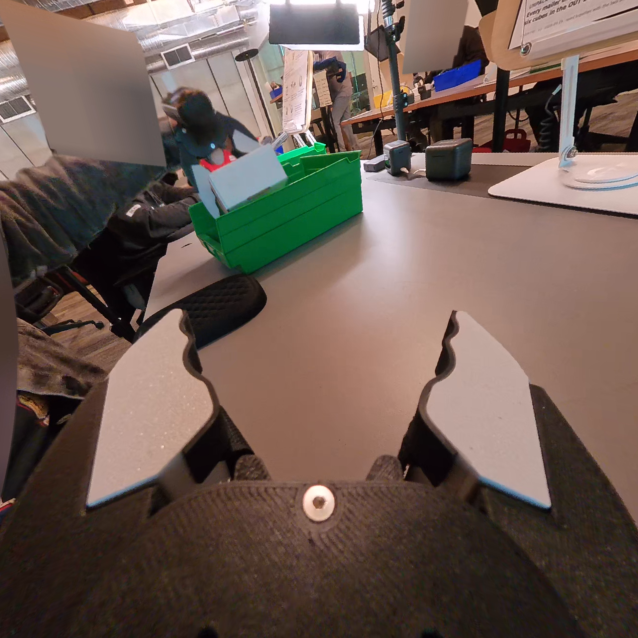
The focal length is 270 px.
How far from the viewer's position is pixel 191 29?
4.853 m

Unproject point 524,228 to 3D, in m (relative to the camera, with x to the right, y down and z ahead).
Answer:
(0.248, -0.110, 0.324)

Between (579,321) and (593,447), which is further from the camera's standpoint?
(579,321)

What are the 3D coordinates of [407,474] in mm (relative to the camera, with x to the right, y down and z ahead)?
(54, 95, 163)

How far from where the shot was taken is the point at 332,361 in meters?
0.251

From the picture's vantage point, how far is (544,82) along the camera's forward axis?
1.346 metres

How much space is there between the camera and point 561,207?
33.6 centimetres

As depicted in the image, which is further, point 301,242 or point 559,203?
point 301,242

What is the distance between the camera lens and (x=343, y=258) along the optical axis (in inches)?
15.69

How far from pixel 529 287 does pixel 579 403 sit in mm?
122

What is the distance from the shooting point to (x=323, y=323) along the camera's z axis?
29.7 cm

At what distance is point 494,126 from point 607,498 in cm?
177.1

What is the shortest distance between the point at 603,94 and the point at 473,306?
1915 mm

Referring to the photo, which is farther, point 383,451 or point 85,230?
point 85,230

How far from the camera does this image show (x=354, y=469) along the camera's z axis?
17.3 centimetres

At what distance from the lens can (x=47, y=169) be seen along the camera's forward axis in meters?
0.386

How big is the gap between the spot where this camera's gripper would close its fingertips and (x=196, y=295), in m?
0.318

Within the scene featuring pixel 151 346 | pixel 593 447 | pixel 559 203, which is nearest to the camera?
pixel 151 346

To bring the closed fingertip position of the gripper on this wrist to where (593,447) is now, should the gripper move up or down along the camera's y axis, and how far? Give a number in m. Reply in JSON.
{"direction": "down", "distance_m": 0.078}

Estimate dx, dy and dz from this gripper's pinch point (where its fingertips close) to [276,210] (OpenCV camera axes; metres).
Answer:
(-0.069, -0.167, 0.290)

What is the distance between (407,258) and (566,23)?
301mm

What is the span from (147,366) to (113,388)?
0.011 metres

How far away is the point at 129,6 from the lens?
413.3cm

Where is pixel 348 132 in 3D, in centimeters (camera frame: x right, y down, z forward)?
(40.1, -254.4, 365.0)

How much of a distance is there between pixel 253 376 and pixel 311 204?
0.323 m

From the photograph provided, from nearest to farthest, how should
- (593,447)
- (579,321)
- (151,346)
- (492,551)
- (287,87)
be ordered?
(492,551) < (151,346) < (593,447) < (579,321) < (287,87)

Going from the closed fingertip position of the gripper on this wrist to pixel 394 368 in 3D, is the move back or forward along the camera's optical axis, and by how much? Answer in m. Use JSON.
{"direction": "forward", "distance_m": 0.079}
